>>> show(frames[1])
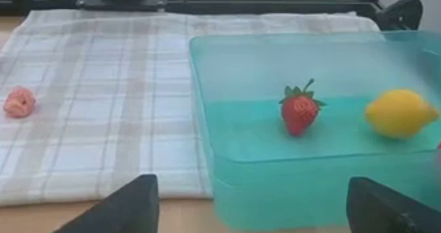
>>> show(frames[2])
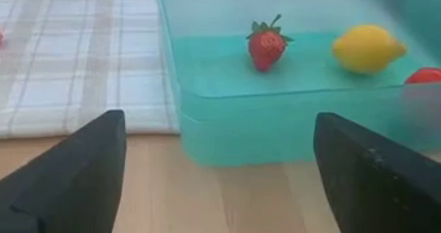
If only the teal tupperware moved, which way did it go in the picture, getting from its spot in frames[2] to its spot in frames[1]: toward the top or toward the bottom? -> toward the bottom
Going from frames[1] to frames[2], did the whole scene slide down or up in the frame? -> up
